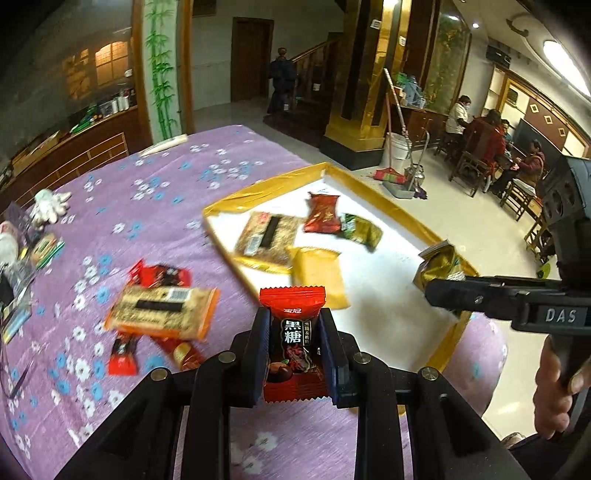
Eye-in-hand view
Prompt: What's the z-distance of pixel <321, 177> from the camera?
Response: approximately 15.4 inches

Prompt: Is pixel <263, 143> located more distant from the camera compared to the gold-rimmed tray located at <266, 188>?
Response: yes

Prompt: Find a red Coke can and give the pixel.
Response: I'd need a view that shows the red Coke can, and this one doesn't.

